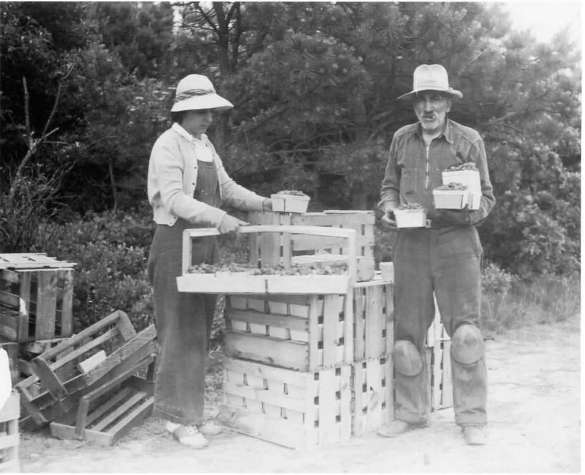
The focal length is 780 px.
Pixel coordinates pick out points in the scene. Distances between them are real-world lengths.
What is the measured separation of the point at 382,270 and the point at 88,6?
6.21 meters

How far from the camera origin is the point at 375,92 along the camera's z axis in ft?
26.9

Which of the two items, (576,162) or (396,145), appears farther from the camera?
(576,162)

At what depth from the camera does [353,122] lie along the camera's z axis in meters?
8.32

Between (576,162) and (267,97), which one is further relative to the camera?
(576,162)

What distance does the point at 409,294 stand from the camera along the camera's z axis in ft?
15.9

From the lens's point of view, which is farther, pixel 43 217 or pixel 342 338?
pixel 43 217

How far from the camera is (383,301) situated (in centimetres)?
506

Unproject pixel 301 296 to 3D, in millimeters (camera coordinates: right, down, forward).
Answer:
(53, 343, 4527)

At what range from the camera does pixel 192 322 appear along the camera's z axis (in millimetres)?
4676

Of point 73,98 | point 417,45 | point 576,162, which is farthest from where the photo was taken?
point 576,162

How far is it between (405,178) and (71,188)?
228 inches

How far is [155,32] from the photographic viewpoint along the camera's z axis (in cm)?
932

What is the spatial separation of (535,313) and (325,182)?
289 centimetres

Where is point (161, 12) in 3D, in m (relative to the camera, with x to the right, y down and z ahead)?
(-1.57, -2.68, 9.28)

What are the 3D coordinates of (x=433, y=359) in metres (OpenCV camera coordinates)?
(0.96, 0.83, 5.29)

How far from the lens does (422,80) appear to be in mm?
4746

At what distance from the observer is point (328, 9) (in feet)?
24.7

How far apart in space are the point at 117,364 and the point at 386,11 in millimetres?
4465

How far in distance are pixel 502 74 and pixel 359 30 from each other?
5.22ft

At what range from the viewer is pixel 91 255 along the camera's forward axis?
730 centimetres

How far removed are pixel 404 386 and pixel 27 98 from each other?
16.8ft

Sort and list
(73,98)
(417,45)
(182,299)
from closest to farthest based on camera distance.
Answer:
(182,299) < (417,45) < (73,98)
